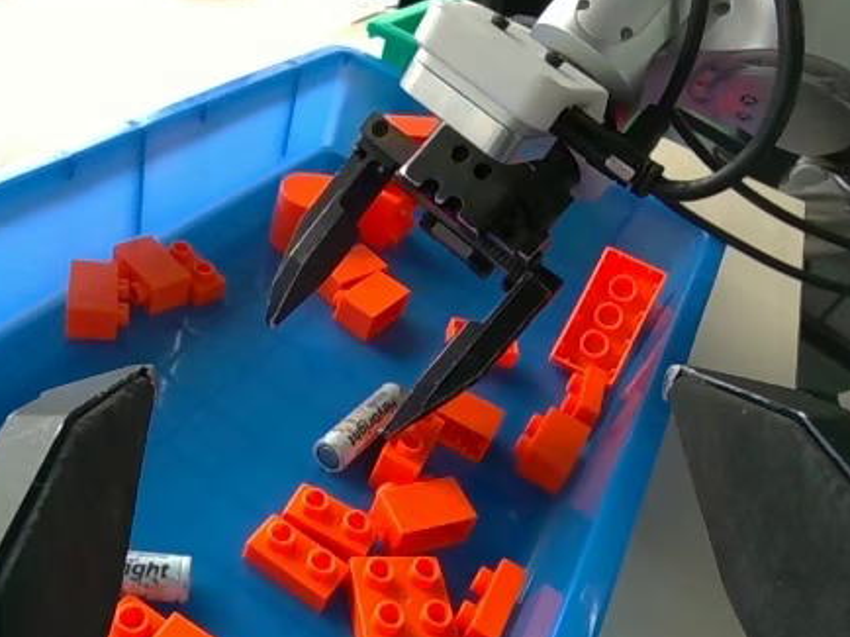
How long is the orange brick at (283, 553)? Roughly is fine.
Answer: 3 cm
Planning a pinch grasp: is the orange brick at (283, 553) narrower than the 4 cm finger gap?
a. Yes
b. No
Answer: a. Yes
